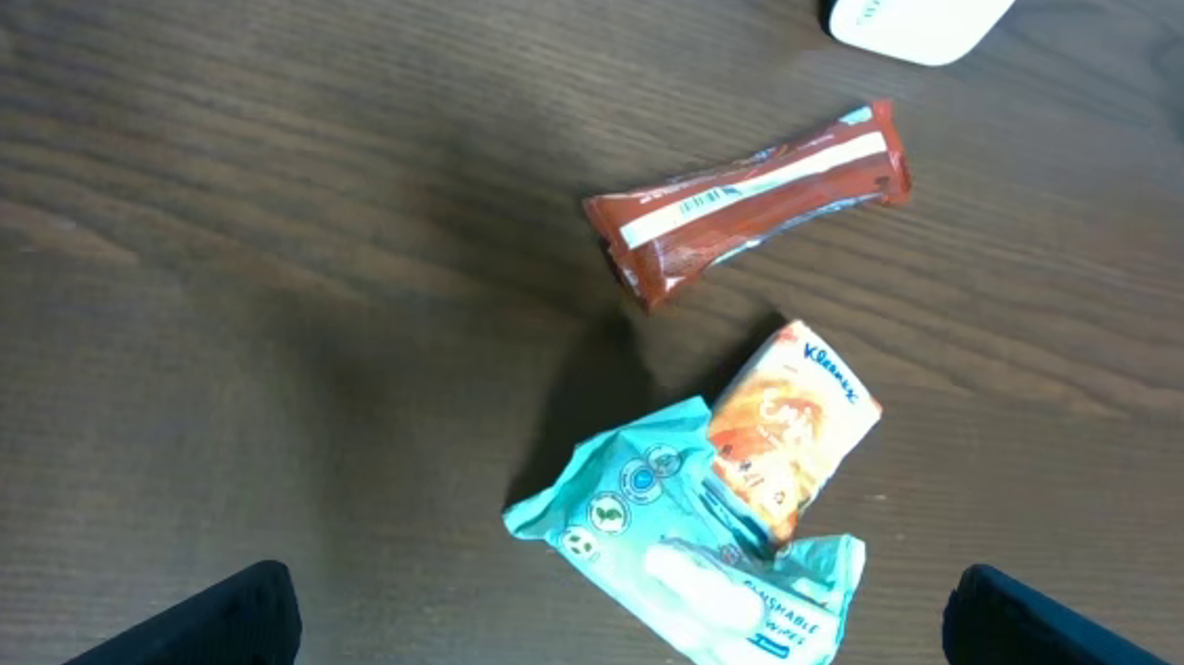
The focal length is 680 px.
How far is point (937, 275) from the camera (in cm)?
33.4
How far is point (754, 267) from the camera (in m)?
0.302
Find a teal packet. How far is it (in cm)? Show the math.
Pixel: (635, 517)
Opposite edges: (579, 445), (836, 647)
Size in pixels = √((836 - 579)² + (647 - 445)²) = 327 px
Real size ≈ 10.5 cm
Depth = focal length × real size / size in pixels = 680 × 10.5 / 327 = 21.8 cm
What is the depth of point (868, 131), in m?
0.313
